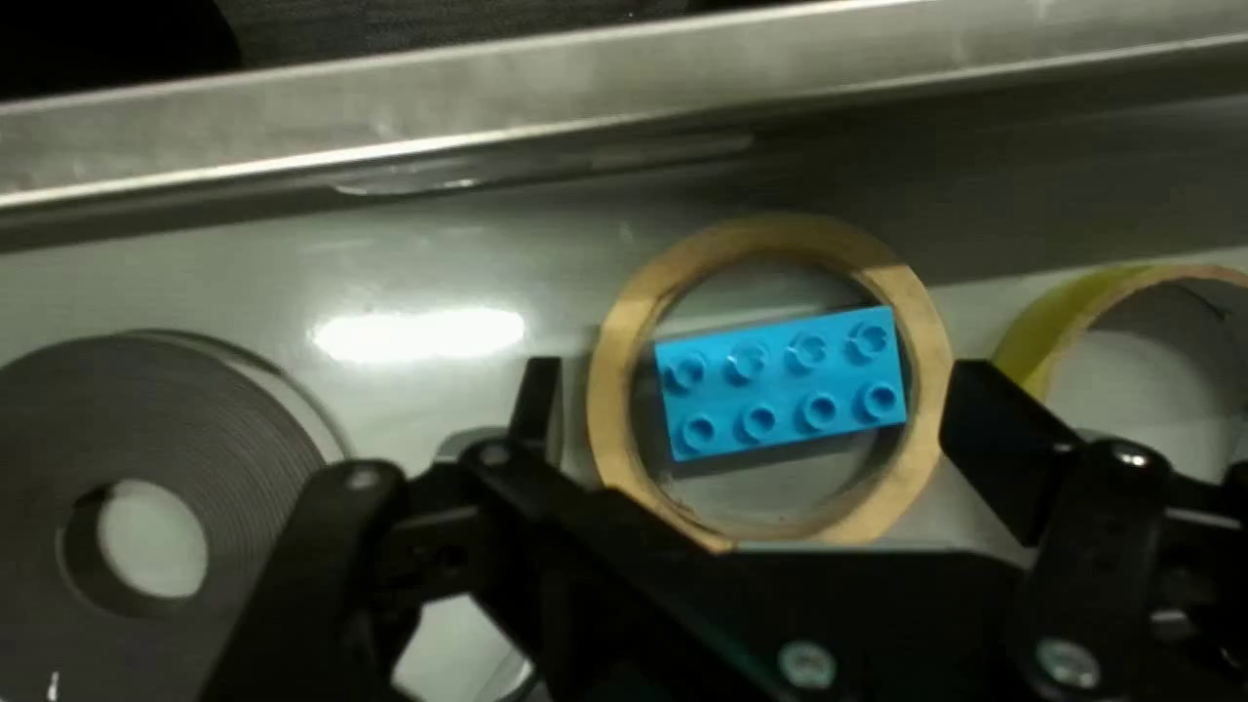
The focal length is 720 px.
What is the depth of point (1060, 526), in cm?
9.2
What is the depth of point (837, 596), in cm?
8.6
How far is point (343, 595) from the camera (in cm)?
8.3
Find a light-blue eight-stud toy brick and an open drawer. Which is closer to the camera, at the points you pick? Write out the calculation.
Light-blue eight-stud toy brick: pixel (784, 381), depth: about 22.6 cm
Open drawer: pixel (585, 98), depth: about 16.2 cm
Compare the depths: 16.2 < 22.6
Closer: open drawer
